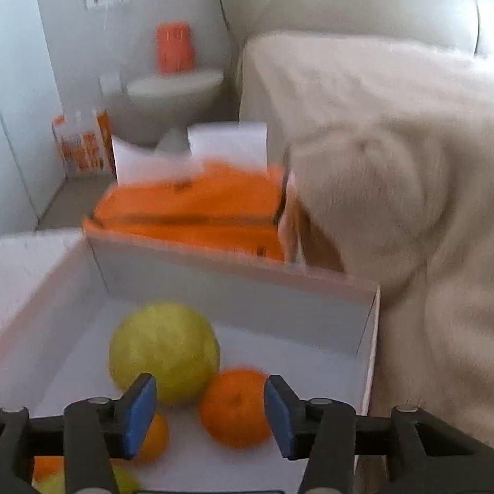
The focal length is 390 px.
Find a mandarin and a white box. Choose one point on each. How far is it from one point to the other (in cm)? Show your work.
Mandarin: at (235, 406), depth ≈ 19.1 cm
White box: at (239, 294), depth ≈ 23.8 cm
Difference across the image ≈ 5.6 cm
Depth difference = 23.8 - 19.1 = 4.7 cm
Total distance = sqrt(difference across the image^2 + depth difference^2) = sqrt(5.6^2 + 4.7^2) = 7.3 cm
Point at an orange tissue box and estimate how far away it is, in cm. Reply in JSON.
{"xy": [194, 216], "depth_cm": 25.6}
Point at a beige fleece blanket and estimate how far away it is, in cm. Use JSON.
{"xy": [467, 261], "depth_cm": 15.9}
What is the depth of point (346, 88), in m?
0.56
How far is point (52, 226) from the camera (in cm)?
135.7
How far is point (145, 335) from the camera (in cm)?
20.2
